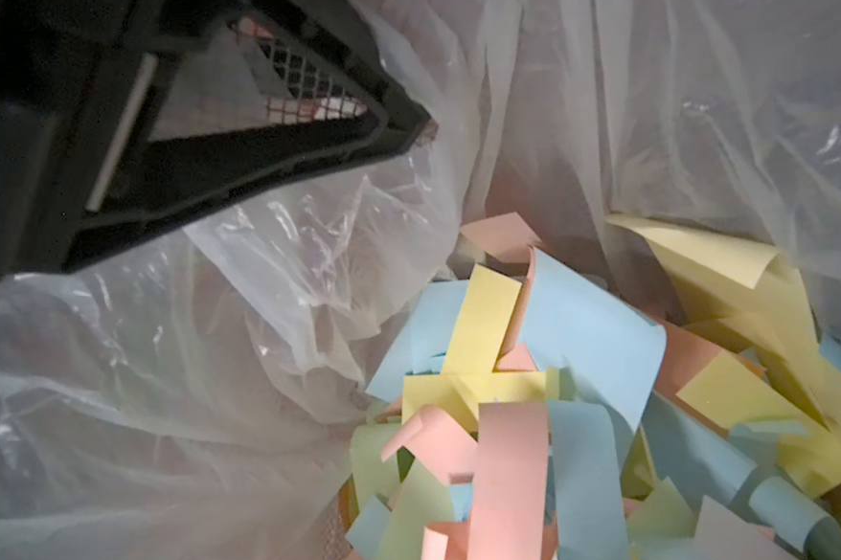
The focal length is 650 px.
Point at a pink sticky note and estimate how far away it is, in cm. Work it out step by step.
Pixel: (506, 551)
Opposite edges: (472, 501), (544, 507)
Size in the image = sqrt((544 - 472)^2 + (507 - 501)^2) = 72 px
True size ≈ 1.9 cm
Distance = focal length * true size / size in the image = 650 * 1.9 / 72 = 17.2 cm
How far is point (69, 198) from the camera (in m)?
0.091
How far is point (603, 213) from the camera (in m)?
0.184
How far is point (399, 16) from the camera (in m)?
0.125
